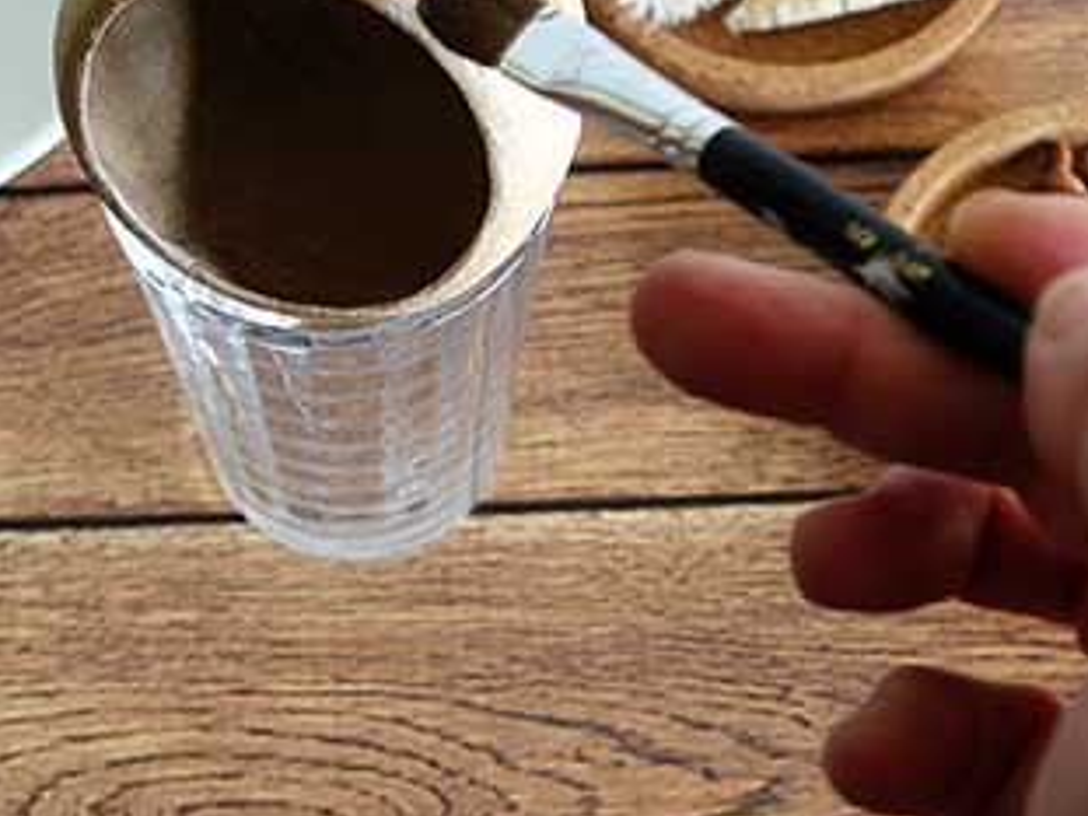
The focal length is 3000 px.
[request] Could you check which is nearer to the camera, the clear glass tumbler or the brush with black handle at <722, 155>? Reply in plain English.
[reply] That would be the brush with black handle.
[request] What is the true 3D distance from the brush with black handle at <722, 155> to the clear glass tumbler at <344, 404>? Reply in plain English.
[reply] approx 104 millimeters
